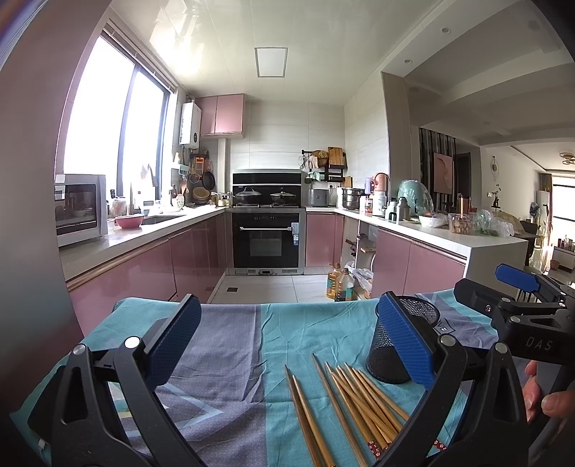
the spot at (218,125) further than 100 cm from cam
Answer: yes
